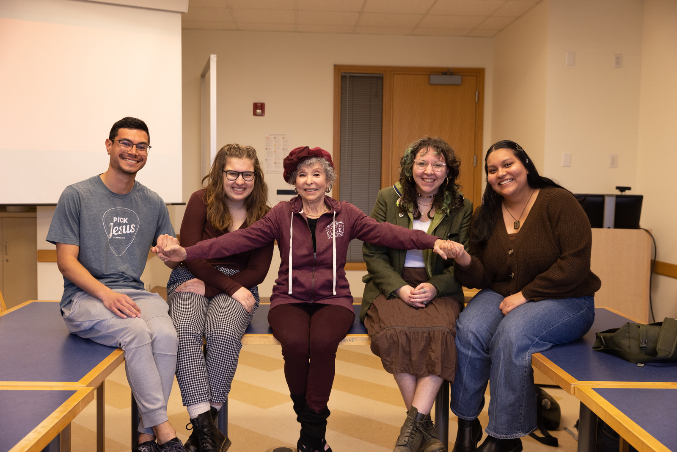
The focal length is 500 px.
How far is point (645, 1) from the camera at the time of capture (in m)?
4.13

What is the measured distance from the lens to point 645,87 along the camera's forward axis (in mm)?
4125

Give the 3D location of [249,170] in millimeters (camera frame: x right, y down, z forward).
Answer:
(-394, -242, 2201)

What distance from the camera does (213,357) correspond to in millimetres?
1858

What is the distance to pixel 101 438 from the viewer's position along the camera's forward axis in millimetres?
1984

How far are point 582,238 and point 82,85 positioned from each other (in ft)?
10.4

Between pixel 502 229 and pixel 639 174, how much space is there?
2836mm

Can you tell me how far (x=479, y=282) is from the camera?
2113 mm

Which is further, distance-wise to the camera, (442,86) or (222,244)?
(442,86)

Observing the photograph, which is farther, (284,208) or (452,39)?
(452,39)

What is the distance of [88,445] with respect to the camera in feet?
7.42

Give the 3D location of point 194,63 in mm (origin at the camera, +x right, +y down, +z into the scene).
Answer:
(-1514, -1703, 5258)

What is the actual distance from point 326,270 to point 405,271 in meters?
0.37

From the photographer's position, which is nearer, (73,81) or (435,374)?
(435,374)

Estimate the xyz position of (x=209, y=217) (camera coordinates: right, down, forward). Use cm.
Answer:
(-56, -4, 219)

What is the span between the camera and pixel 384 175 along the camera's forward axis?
549 cm

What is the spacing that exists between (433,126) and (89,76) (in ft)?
11.3

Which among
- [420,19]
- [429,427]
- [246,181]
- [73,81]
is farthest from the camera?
[420,19]

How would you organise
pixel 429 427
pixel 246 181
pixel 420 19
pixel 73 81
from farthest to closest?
1. pixel 420 19
2. pixel 73 81
3. pixel 246 181
4. pixel 429 427

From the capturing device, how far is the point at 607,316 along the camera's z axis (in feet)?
7.47

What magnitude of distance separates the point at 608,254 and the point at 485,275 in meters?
1.96

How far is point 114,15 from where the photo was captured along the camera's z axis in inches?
134

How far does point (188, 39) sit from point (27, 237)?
2.64 m
